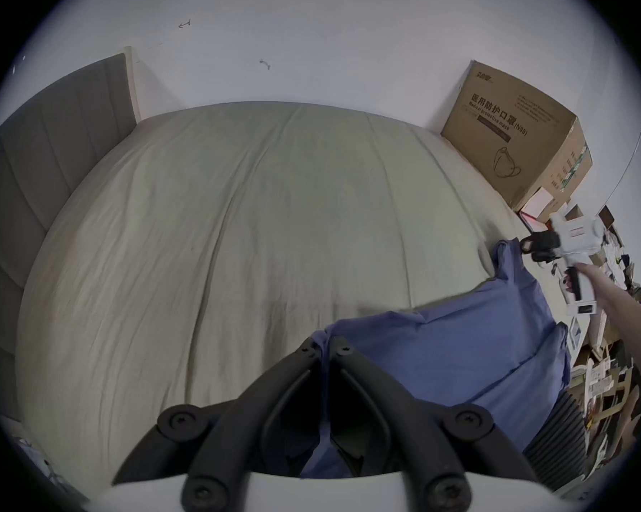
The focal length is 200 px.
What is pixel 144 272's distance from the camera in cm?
20.5

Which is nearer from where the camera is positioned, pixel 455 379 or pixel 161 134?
pixel 455 379

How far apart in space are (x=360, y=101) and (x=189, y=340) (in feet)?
3.266

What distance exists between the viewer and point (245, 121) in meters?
0.506

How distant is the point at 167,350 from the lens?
16.4 cm

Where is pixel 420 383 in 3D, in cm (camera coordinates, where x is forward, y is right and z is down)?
(17.9, 11.0, 14.2)

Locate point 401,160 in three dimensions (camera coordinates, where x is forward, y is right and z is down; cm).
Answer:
(48.9, 22.1, -26.2)

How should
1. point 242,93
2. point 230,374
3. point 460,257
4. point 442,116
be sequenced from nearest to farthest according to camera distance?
point 230,374
point 460,257
point 242,93
point 442,116

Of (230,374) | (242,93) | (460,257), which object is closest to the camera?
(230,374)

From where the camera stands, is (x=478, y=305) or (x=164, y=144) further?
(x=164, y=144)

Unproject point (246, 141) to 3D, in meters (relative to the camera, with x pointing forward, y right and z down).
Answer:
(0.421, -0.178, -0.275)

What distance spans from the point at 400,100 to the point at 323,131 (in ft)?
1.832

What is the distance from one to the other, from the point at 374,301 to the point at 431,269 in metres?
0.119

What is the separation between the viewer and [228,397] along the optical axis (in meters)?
0.154

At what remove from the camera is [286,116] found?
0.560 meters

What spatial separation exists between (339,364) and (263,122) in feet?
2.089

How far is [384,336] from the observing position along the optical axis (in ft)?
0.650

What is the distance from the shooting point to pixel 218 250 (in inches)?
9.61

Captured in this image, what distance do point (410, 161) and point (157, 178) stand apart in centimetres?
62.2

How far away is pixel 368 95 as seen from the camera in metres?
0.701

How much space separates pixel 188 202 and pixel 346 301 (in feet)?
0.942

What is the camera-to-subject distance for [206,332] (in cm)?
18.5

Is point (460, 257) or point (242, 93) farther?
point (242, 93)
